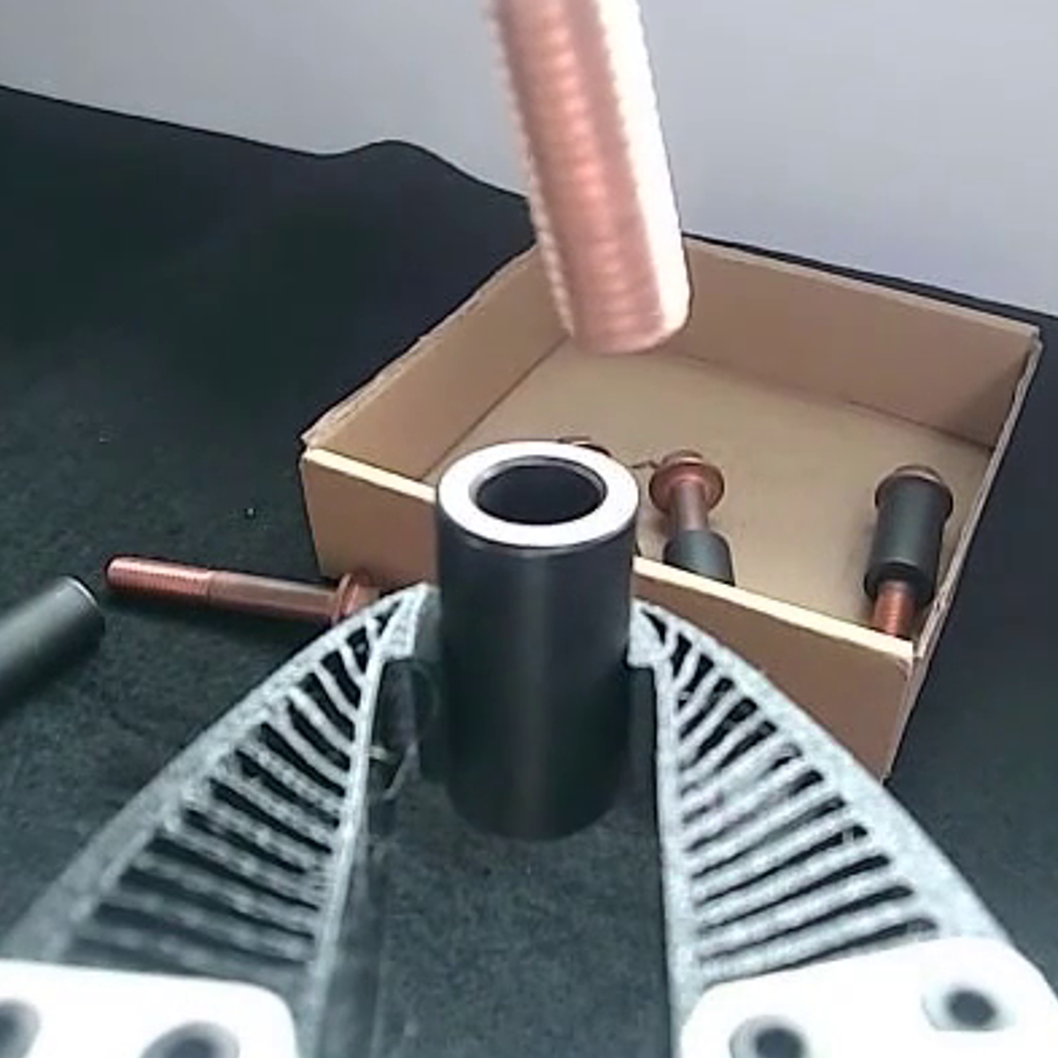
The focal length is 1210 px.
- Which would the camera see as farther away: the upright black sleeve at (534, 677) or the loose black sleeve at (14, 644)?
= loose black sleeve
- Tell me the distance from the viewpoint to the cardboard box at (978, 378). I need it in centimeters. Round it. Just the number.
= 37
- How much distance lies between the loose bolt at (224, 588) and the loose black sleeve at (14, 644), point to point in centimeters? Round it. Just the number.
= 5
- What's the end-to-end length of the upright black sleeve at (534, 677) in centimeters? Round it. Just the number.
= 4
